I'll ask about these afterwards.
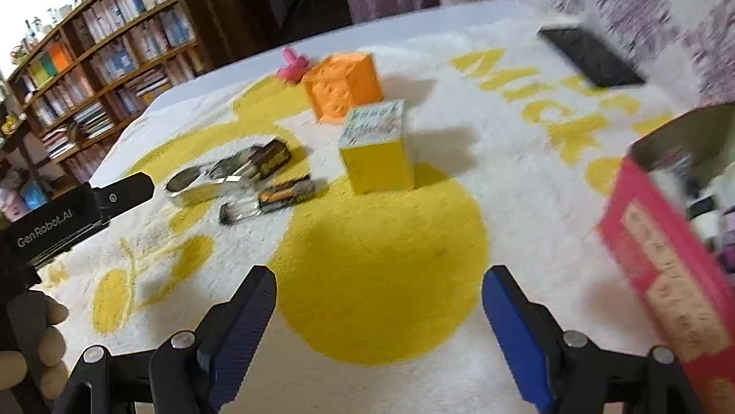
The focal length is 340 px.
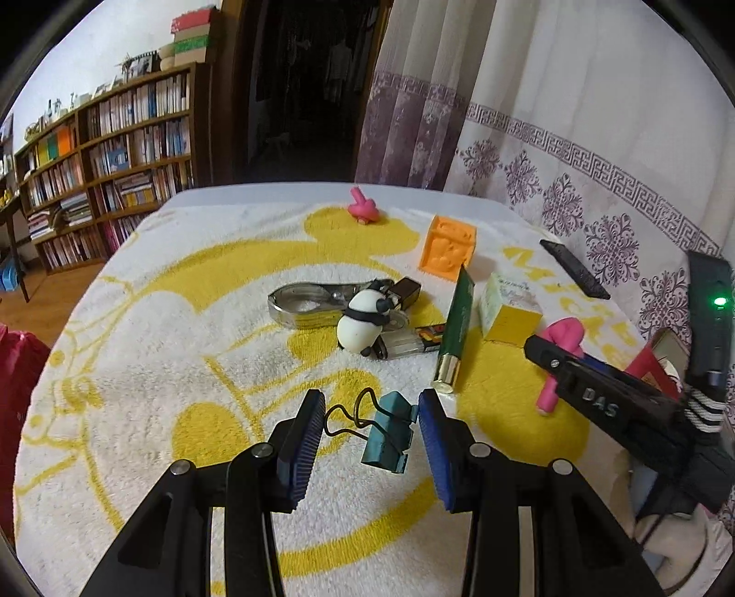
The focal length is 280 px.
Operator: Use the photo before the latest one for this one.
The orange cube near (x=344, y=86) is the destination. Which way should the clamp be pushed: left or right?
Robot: right
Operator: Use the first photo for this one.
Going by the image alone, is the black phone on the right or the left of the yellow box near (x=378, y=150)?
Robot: right
